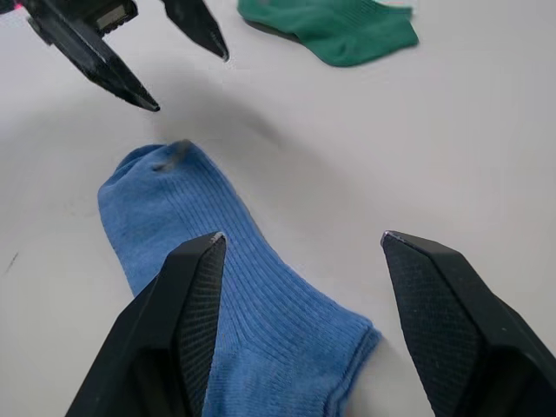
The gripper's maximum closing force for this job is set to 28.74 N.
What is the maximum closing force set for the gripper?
28.74 N
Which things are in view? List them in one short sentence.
In view are a blue sock, a green fabric item, black gripper fingers, another dark pointed gripper-like tool and a pale tabletop.
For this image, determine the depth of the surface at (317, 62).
32 centimetres
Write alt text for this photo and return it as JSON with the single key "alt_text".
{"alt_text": "Black gripper fingers over a pale surface with a blue ribbed sock and a green fabric item on it."}
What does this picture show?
It shows a close view from a gripper camera of a blue knitted sock lying on a pale surface, with a green piece of fabric near the top and black gripper parts at the edges.
